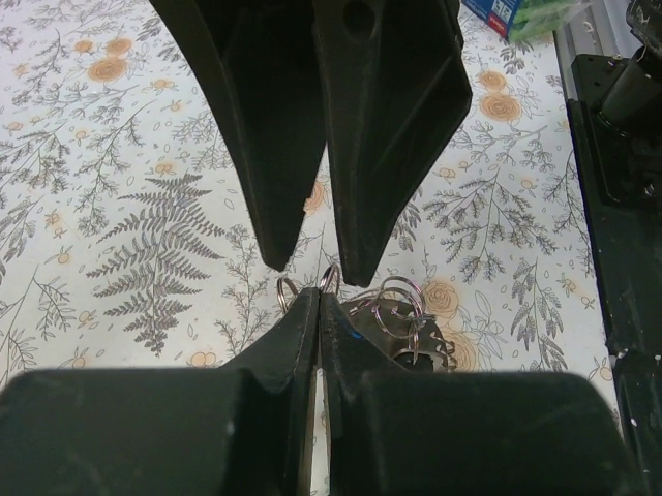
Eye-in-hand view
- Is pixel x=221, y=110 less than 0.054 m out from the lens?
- Nope
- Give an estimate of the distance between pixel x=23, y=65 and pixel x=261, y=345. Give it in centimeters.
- 50.3 cm
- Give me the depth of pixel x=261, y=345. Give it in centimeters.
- 9.2 cm
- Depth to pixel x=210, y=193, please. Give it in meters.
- 0.338 m
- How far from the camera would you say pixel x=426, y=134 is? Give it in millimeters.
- 142 mm
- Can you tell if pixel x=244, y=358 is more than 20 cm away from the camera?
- Nope
